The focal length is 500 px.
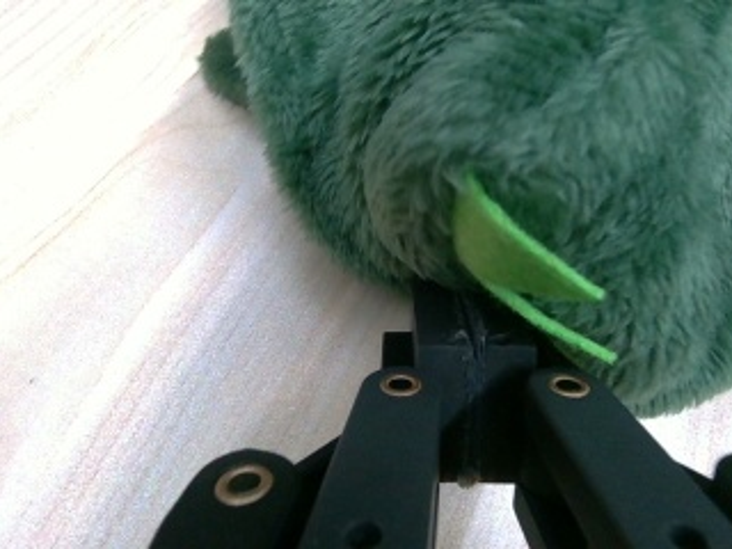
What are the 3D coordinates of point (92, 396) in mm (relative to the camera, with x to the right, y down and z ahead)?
(-56, 25, 108)

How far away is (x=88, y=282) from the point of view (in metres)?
0.118

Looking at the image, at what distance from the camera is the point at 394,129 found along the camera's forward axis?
71mm

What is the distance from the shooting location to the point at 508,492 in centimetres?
10.0

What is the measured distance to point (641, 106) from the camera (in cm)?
7.5

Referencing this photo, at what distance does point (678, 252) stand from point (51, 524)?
0.126 m

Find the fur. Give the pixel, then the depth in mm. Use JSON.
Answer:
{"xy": [632, 138], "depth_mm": 76}

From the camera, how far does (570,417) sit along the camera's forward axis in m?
0.062

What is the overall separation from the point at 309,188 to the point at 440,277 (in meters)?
0.028

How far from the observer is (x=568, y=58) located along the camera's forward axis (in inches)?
2.72

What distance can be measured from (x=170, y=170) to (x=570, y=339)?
105mm

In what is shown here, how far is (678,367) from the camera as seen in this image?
7.6 centimetres

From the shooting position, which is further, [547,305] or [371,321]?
[371,321]

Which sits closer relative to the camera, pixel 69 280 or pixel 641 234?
pixel 641 234

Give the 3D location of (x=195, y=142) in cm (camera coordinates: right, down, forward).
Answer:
(-4.4, -3.5, 13.5)

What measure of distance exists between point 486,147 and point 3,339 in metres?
0.108

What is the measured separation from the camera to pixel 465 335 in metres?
0.078
